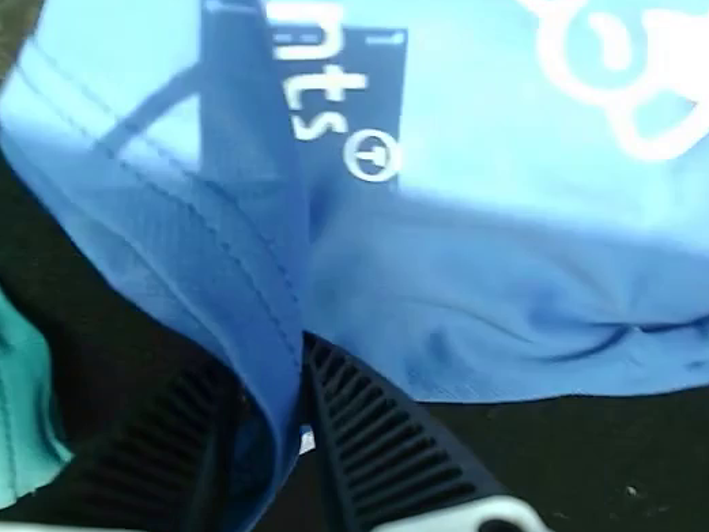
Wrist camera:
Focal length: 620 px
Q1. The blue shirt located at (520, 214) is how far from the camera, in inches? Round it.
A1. about 5 inches

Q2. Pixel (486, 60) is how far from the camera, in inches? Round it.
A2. about 5 inches

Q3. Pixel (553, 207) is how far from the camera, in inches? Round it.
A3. about 5 inches

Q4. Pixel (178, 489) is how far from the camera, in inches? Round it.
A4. about 3 inches

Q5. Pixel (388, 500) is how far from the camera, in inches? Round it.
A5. about 3 inches

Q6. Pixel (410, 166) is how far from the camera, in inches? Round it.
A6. about 5 inches

